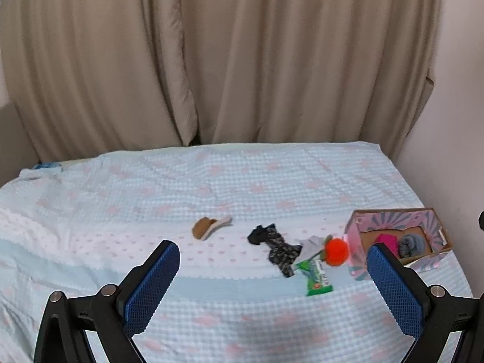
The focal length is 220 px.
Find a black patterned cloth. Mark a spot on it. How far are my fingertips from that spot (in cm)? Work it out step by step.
Where the fingertips would meet: at (272, 240), depth ≈ 13.1 cm
Black patterned cloth: at (274, 249), depth ≈ 57.8 cm
Forward = object depth - fingertip depth = 57.8 - 13.1 = 44.7 cm
Right of the fingertips ≈ 0.4 cm
Down from the fingertips ≈ 14.3 cm
Total distance = √(forward² + right² + down²) = √(44.7² + 0.4² + 14.3²) = 46.9 cm
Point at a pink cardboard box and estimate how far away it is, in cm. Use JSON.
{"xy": [434, 222], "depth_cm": 60.4}
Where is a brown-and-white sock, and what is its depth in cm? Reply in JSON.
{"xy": [209, 227], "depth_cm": 60.5}
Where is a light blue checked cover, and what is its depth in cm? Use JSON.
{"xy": [237, 338], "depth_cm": 41.6}
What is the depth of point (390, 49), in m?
0.794
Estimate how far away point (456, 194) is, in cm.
71.7
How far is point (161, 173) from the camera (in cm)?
80.6
